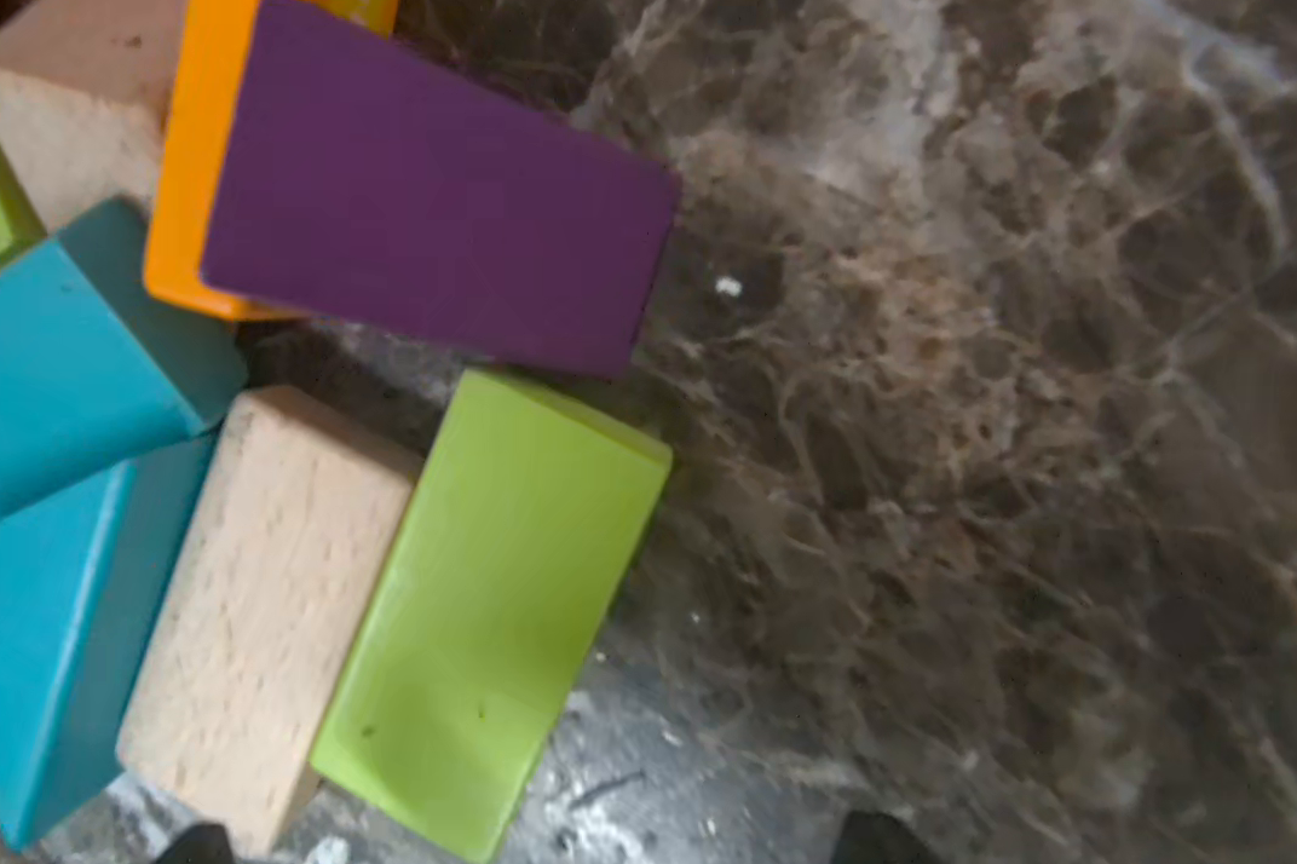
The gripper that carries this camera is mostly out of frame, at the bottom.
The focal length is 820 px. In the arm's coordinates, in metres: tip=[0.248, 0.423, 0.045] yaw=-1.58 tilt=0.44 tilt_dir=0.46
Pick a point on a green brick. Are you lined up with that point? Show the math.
Green brick: pixel (486, 612)
Going straight down, the gripper lands at: (586, 735)
Error right in the picture: about -0.011 m
Error up in the picture: about 0.022 m
Picture right, in the arm's axes = (cos(yaw), sin(yaw)) = (cos(-1.58), sin(-1.58)) = (-0.009, -1.000)
Picture up, in the arm's axes = (-sin(yaw), cos(yaw)) = (1.000, -0.009)
Move = error right * picture right + error up * picture up = -0.011 * (-0.009, -1.000) + 0.022 * (1.000, -0.009) = (0.022, 0.011) m
New position = tip + move = (0.248, 0.423) + (0.022, 0.011) = (0.270, 0.434) m
Distance to move = sqrt(0.022^2 + 0.011^2) = 0.025 m
Lined up (within 0.02 m)? 0.025 >= 0.02, so no
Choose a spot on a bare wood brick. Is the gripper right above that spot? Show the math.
Bare wood brick: pixel (263, 606)
Going straight down, the gripper lands at: (586, 735)
Error right in the picture: about -0.046 m
Error up in the picture: about 0.020 m
Picture right, in the arm's axes = (cos(yaw), sin(yaw)) = (cos(-1.58), sin(-1.58)) = (-0.009, -1.000)
Picture up, in the arm's axes = (-sin(yaw), cos(yaw)) = (1.000, -0.009)
Move = error right * picture right + error up * picture up = -0.046 * (-0.009, -1.000) + 0.020 * (1.000, -0.009) = (0.020, 0.046) m
New position = tip + move = (0.248, 0.423) + (0.020, 0.046) = (0.268, 0.469) m
Distance to move = sqrt(0.020^2 + 0.046^2) = 0.050 m
Lined up (within 0.02 m)? 0.050 >= 0.02, so no
